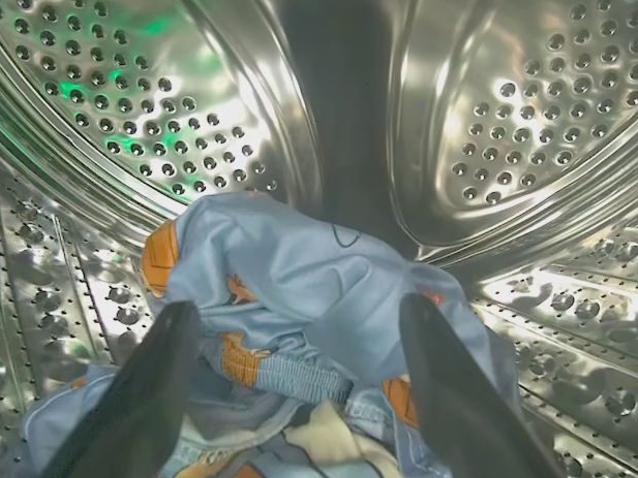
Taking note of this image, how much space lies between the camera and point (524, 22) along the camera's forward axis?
26.8 centimetres

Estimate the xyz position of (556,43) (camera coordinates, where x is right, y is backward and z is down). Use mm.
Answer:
(130, -272, -107)

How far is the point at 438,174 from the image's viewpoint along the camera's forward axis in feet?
1.027

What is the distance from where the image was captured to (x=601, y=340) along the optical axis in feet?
0.873

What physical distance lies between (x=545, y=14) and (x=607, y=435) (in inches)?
8.44

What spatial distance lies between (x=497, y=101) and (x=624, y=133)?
0.232 feet

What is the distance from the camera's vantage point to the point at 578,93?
27.9 centimetres

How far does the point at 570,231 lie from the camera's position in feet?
0.986

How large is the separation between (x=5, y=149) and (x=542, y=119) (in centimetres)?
31.1

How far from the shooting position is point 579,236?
0.298m

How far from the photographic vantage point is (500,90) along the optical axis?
11.32 inches

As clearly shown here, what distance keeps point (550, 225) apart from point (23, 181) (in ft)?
1.035

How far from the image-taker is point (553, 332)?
287 mm

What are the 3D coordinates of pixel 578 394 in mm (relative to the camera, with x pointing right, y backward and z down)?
(131, -258, 79)
